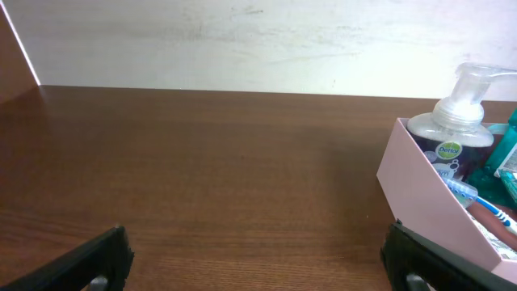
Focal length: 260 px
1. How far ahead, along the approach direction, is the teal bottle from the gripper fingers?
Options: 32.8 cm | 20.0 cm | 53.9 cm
20.0 cm
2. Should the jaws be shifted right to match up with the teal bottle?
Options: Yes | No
Yes
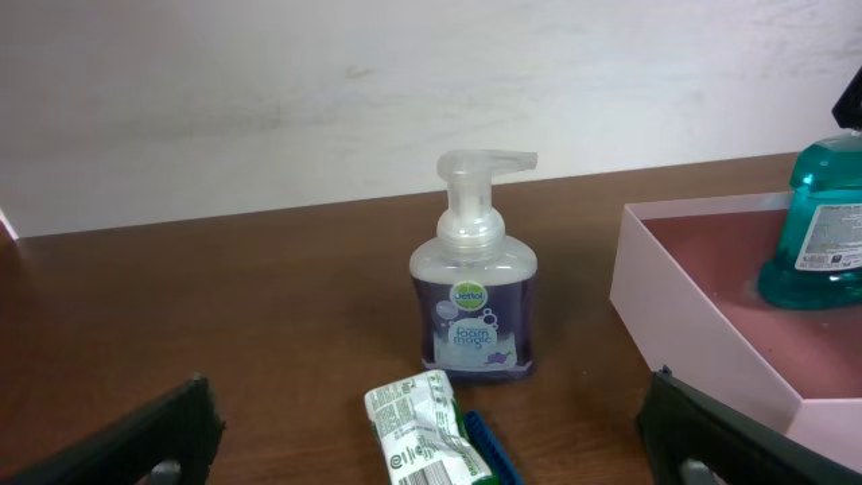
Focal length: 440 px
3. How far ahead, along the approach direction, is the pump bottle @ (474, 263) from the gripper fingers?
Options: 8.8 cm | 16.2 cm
16.2 cm
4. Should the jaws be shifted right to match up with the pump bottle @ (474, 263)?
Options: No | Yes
Yes
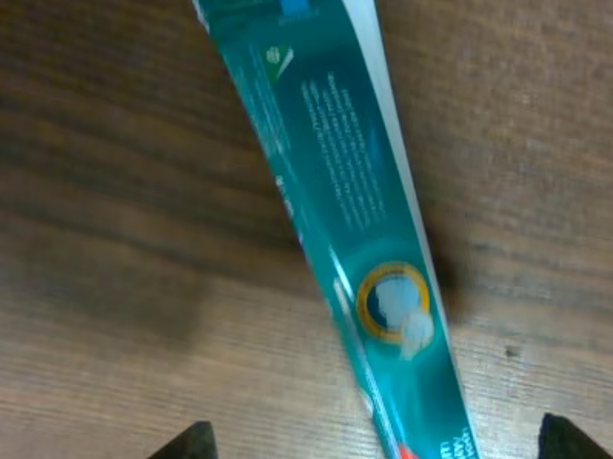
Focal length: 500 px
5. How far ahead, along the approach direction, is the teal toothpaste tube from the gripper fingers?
2.5 cm.
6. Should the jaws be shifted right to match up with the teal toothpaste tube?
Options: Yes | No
No
